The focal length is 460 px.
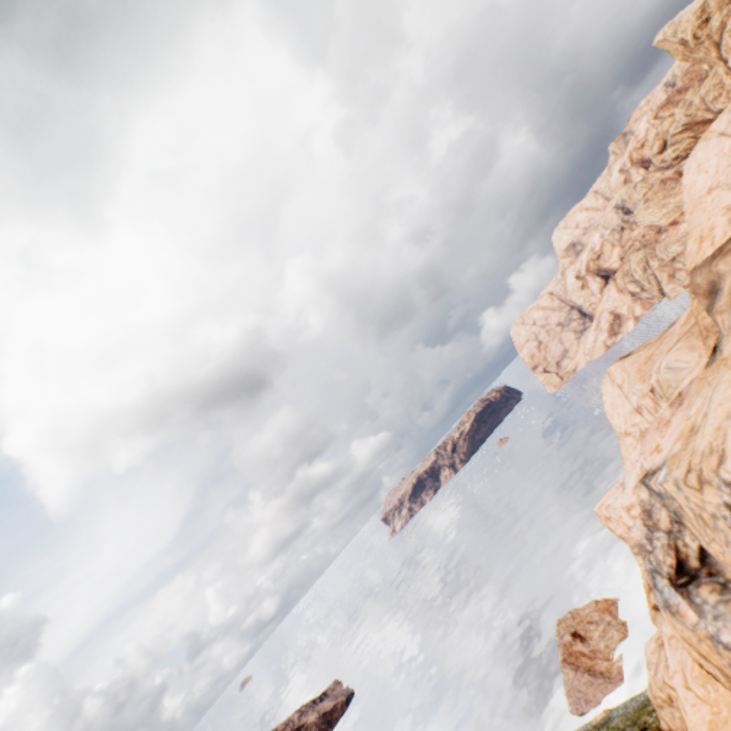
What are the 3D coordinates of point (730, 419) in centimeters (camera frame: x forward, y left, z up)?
(1384, -1024, -163)

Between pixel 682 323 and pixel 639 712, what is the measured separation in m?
31.3

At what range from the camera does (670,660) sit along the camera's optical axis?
28699 millimetres

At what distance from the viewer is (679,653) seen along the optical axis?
28.0 meters

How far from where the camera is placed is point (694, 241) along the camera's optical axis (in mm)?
35229

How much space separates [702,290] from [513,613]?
60164 millimetres

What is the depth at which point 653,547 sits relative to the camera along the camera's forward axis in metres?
18.1

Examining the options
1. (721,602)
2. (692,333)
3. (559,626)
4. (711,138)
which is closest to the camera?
(721,602)

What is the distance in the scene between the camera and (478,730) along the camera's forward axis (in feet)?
178

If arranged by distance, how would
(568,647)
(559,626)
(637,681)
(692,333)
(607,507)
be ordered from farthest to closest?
(559,626) → (568,647) → (637,681) → (692,333) → (607,507)

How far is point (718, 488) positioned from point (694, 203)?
1202 inches

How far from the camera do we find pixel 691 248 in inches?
1390

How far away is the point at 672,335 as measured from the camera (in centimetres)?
3914

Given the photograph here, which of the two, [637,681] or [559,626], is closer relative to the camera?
[637,681]

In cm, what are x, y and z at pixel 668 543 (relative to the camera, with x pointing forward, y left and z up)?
(1746, -1105, -669)

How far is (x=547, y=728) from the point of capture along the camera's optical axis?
45.7m

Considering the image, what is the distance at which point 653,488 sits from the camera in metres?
16.9

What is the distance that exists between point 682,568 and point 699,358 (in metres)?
18.8

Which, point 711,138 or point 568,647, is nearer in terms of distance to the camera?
point 711,138

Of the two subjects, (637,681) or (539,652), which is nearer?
(637,681)

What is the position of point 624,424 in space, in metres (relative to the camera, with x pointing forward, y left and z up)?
(48.05, -25.63, -6.31)

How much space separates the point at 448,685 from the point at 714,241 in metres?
68.6

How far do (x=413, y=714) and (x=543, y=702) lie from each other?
103 ft
